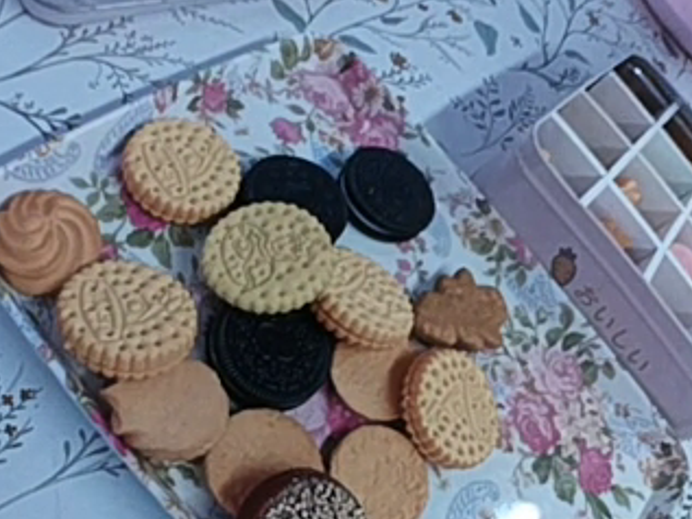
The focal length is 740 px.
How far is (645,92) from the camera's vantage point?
435mm

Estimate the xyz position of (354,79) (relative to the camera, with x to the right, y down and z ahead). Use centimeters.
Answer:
(0.4, -9.0, 36.6)

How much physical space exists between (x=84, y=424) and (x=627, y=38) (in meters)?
0.52

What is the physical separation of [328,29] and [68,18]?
14.1 centimetres

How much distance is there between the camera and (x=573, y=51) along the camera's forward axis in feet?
1.67

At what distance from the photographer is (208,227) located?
290 millimetres

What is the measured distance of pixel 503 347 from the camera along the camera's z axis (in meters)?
0.33

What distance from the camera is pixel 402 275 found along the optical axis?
0.32 metres

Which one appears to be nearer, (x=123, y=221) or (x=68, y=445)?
(x=68, y=445)

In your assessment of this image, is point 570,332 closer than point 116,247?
No

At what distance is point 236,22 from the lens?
1.186ft

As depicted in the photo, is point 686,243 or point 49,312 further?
point 686,243

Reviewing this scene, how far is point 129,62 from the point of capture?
0.32m

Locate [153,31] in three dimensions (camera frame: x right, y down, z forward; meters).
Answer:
(-0.090, -0.108, 0.334)

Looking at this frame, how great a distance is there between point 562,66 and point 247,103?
0.843 feet

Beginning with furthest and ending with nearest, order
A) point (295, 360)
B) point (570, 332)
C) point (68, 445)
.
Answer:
point (570, 332) → point (295, 360) → point (68, 445)

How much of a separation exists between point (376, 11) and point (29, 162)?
236 millimetres

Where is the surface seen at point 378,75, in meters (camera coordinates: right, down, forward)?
(0.017, -0.099, 0.391)

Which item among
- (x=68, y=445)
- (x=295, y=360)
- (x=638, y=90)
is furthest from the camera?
(x=638, y=90)

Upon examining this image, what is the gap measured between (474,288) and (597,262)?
0.06 m

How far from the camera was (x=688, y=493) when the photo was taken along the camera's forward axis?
355 mm

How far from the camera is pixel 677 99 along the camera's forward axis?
0.44 m

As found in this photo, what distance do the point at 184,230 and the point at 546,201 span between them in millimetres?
163
